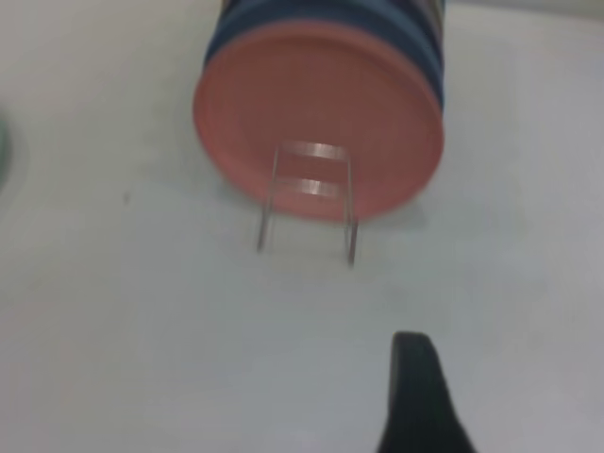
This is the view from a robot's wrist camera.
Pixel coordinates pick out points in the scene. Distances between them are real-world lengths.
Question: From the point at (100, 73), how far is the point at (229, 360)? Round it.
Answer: 36 centimeters

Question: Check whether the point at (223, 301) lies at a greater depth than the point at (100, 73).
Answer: nope

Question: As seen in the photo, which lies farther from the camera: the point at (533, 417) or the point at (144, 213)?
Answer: the point at (144, 213)

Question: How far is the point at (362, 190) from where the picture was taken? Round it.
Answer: 50 centimeters

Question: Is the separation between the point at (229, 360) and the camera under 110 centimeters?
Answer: yep

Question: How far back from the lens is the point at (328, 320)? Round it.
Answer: 49 centimeters

